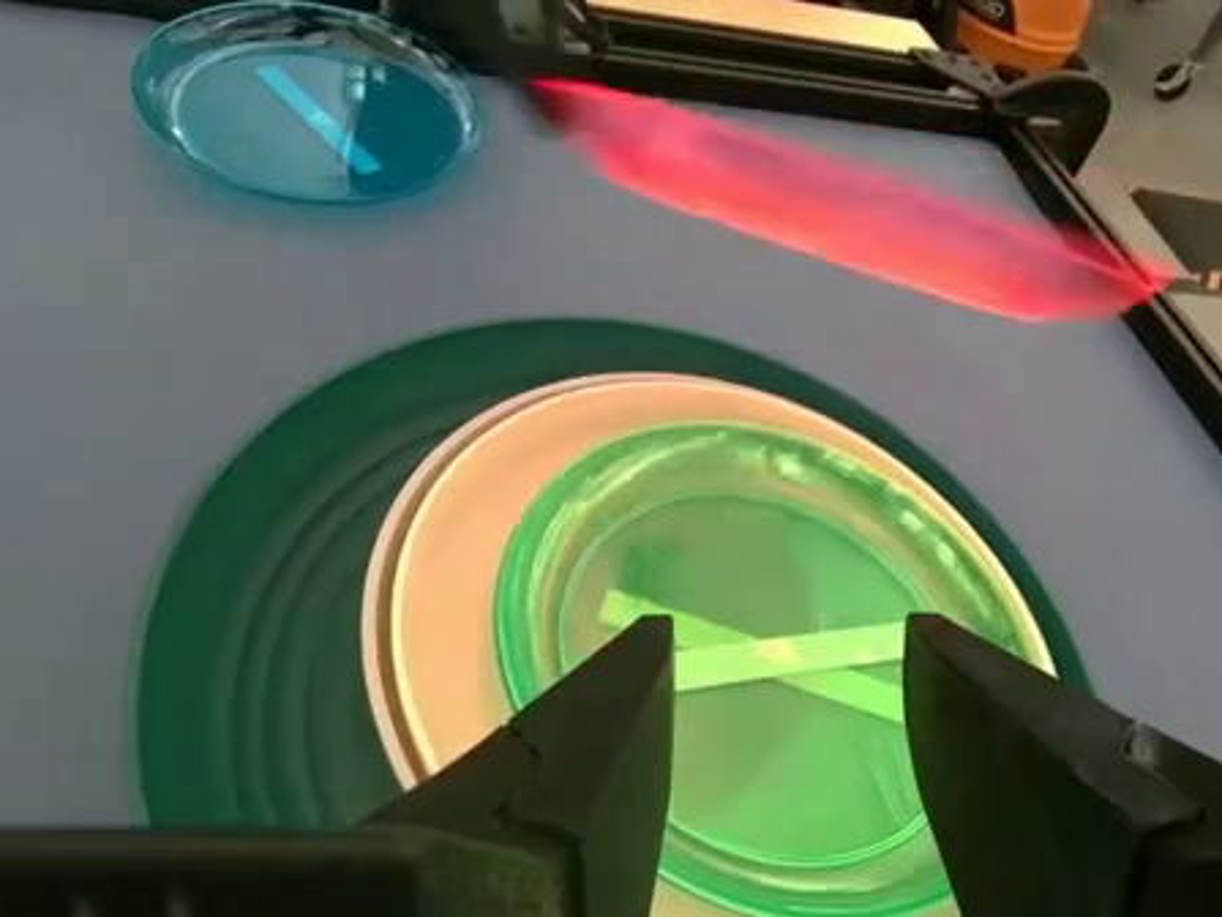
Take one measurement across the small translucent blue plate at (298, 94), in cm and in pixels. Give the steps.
Actual span ≈ 15.4 cm
Opposite edges: (137, 102), (473, 102)
Apparent span = 473 - 137 = 336 px
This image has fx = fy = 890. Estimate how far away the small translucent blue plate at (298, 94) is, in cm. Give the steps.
Distance from the camera = focal length × actual span / apparent span = 890 × 15.4 / 336 = 40.8 cm
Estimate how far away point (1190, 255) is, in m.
2.451
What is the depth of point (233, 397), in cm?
30.9
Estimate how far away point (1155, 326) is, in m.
0.472
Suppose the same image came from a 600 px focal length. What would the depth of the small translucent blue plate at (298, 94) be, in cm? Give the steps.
Distance from the camera = focal length × actual span / apparent span = 600 × 15.4 / 336 = 27.5 cm
